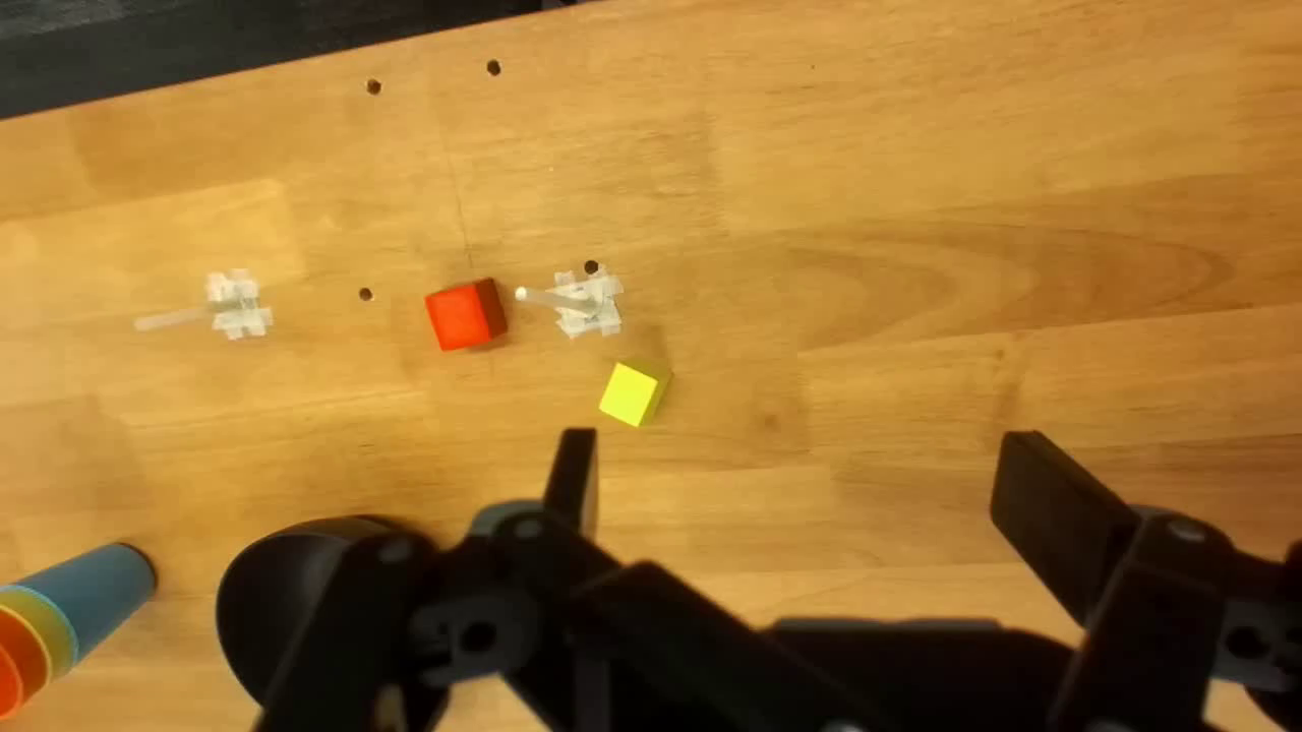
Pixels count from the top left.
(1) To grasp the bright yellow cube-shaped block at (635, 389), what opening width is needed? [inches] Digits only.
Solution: 1.3
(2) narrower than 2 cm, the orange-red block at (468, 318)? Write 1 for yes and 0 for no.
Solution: 0
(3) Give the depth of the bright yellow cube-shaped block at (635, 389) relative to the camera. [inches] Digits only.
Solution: 18.1
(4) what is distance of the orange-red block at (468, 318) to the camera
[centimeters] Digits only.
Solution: 46.8
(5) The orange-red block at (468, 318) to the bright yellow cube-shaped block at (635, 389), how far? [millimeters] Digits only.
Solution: 114
